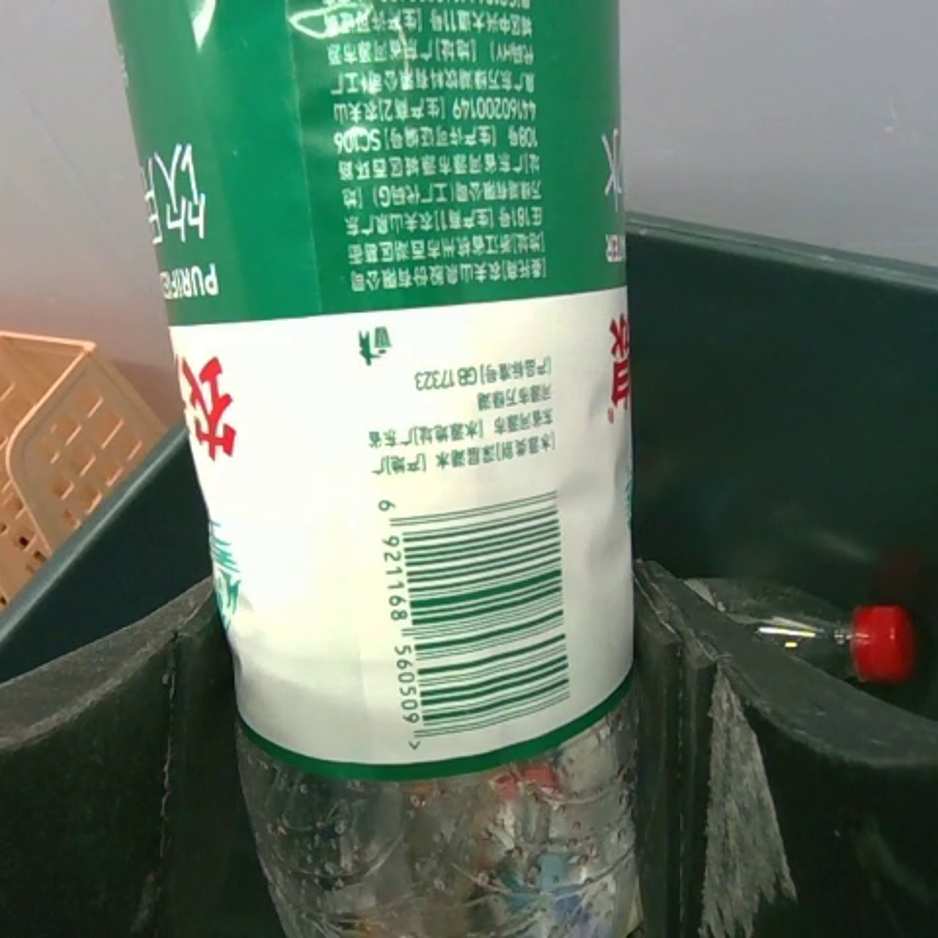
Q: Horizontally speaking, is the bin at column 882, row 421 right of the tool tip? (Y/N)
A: Y
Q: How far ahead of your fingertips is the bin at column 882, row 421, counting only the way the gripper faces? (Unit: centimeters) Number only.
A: 12.7
